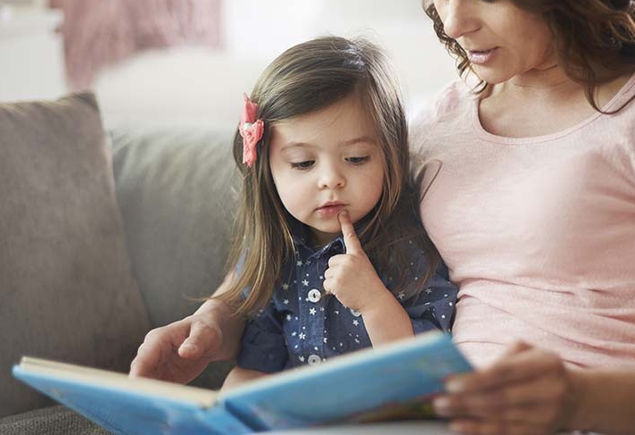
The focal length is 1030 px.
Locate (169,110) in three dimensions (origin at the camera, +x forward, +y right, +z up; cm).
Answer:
(432, -61, 44)

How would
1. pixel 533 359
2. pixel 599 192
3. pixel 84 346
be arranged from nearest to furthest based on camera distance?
pixel 533 359, pixel 599 192, pixel 84 346

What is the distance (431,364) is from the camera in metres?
0.84

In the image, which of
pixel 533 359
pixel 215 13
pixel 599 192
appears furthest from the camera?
pixel 215 13

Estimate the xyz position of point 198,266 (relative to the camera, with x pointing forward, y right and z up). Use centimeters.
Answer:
(171, -20, -8)

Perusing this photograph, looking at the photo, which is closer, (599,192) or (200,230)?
(599,192)

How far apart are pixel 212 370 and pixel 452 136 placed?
619mm

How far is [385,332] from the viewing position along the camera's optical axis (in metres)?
1.27

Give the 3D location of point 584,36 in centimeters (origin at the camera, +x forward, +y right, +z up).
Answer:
(116, 30, 21)

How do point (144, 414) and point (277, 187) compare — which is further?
point (277, 187)

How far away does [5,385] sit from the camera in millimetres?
1584

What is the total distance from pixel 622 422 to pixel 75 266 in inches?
37.7

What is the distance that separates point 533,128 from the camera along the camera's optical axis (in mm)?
1232

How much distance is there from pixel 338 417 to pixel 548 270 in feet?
1.10

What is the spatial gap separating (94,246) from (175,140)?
28 centimetres

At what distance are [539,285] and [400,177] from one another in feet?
0.86

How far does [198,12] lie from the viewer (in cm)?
459

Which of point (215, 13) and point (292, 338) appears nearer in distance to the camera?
point (292, 338)

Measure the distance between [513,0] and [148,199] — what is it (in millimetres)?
836

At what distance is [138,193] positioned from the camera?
5.86ft

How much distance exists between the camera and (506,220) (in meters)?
1.19

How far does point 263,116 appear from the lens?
137 cm

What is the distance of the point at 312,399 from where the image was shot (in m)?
0.90
